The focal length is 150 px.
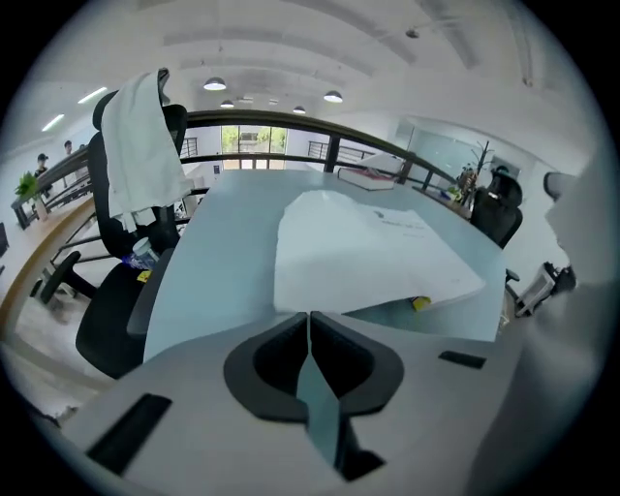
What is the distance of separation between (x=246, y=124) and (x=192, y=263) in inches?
29.53

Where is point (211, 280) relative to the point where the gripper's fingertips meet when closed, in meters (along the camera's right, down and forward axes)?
(-0.115, -0.013, 0.031)

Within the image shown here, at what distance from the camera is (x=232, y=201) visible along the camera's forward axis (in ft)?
0.970

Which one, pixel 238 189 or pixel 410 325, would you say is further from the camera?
pixel 238 189

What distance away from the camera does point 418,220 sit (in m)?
0.316

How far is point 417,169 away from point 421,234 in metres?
4.794

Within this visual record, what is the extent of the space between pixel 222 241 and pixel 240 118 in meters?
0.701

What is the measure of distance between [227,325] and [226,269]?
2.68 inches

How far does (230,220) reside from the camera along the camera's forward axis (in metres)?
0.237

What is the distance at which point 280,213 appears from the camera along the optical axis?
0.919 feet

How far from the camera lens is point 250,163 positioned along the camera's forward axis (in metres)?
5.964

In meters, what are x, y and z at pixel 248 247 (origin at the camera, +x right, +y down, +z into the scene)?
(-0.083, 0.005, 0.192)

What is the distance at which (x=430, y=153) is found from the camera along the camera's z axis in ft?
10.192

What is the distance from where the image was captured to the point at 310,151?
621.6cm

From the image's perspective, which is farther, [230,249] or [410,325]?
[230,249]

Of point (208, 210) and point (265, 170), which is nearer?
point (208, 210)

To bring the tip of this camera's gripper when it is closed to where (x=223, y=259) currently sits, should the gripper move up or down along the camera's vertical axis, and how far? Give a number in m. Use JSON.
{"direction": "up", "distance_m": 0.034}

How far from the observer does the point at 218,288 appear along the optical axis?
0.445 ft

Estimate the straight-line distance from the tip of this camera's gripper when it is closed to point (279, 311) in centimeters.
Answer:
4.6

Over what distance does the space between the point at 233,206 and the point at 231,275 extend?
0.599 feet

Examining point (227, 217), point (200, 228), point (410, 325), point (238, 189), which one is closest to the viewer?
point (410, 325)

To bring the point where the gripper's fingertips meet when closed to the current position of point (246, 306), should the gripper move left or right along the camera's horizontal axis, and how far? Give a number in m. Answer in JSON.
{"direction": "left", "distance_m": 0.068}

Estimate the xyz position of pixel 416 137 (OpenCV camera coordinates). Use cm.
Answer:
(327.6, -327.1, 325.8)

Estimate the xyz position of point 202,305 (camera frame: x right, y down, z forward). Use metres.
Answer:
(-0.103, 0.060, 0.117)

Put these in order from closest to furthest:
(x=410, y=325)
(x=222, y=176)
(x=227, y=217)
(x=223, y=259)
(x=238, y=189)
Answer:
(x=410, y=325) < (x=223, y=259) < (x=227, y=217) < (x=238, y=189) < (x=222, y=176)

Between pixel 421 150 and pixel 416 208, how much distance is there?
4892mm

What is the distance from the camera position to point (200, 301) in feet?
0.391
